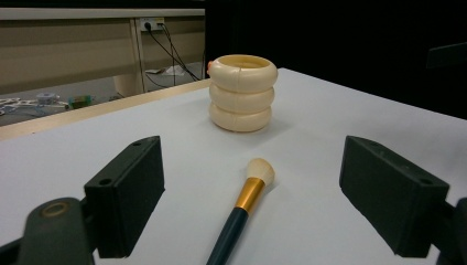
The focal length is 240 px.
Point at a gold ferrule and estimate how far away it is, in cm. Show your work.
Location: (253, 186)
Opposite edges: (241, 190), (258, 198)
Span in pixels = sqrt((258 - 241)^2 + (198 - 190)^2) = 19 px
Actual span ≈ 1.9 cm
Distance from the camera = focal length * actual span / span in pixels = 240 * 1.9 / 19 = 24.0 cm
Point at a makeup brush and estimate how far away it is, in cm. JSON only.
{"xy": [260, 171], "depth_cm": 26.7}
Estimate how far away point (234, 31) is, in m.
1.331
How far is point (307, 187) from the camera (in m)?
0.279
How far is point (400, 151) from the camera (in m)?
0.358
